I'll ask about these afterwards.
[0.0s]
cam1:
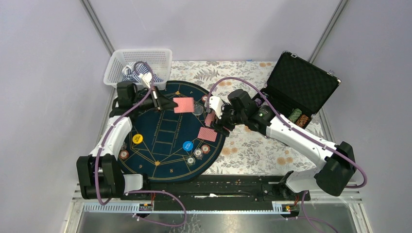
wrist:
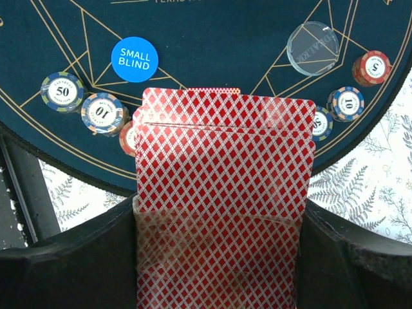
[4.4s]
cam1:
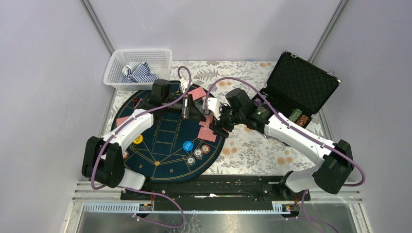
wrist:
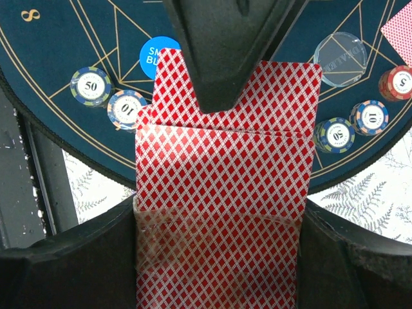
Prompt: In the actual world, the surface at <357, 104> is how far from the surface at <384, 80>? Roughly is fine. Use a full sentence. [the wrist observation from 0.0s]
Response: Measured point to point, the surface at <357, 104> and the surface at <384, 80> are 6 centimeters apart.

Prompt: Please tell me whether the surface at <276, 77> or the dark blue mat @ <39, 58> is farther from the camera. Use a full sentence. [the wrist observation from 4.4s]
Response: Between the surface at <276, 77> and the dark blue mat @ <39, 58>, the greater distance from the camera belongs to the dark blue mat @ <39, 58>.

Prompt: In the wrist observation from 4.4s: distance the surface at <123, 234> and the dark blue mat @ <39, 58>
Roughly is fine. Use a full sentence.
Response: The direct distance between the surface at <123, 234> and the dark blue mat @ <39, 58> works out to 28 centimeters.

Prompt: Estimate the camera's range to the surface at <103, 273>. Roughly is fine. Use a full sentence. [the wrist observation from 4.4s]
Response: The distance between the camera and the surface at <103, 273> comes out to 8 centimeters.

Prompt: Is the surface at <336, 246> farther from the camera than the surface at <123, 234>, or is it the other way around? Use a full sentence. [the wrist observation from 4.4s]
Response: Between the surface at <123, 234> and the surface at <336, 246>, the one that lies farther from the camera is the surface at <123, 234>.

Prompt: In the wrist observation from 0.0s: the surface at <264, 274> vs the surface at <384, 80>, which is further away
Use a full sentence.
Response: Of the surface at <264, 274> and the surface at <384, 80>, the one sitting further away is the surface at <384, 80>.

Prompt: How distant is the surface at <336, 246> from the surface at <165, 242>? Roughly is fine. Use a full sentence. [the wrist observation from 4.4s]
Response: The real-world distance between the surface at <165, 242> and the surface at <336, 246> is approximately 6 centimeters.

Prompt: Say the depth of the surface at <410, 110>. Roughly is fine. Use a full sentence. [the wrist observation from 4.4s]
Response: In camera coordinates, the surface at <410, 110> has a depth of 33 centimeters.

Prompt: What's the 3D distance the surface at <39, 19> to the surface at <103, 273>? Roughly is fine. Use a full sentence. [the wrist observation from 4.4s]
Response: The vector from the surface at <39, 19> to the surface at <103, 273> has a length of 31 centimeters.

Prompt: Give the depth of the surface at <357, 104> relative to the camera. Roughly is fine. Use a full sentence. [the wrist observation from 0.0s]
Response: The distance from the camera to the surface at <357, 104> is 32 centimeters.

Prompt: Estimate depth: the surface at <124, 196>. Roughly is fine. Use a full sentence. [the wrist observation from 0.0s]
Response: The camera depth at the surface at <124, 196> is 31 centimeters.

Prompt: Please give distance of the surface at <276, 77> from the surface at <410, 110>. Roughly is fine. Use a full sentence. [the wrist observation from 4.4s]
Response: As the crow flies, the surface at <276, 77> to the surface at <410, 110> is 33 centimeters.

